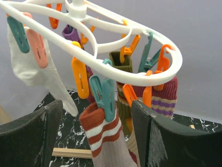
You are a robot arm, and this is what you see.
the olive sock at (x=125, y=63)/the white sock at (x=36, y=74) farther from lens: white sock
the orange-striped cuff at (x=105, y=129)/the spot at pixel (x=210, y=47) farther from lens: spot at pixel (x=210, y=47)
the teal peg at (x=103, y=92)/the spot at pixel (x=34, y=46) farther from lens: spot at pixel (x=34, y=46)
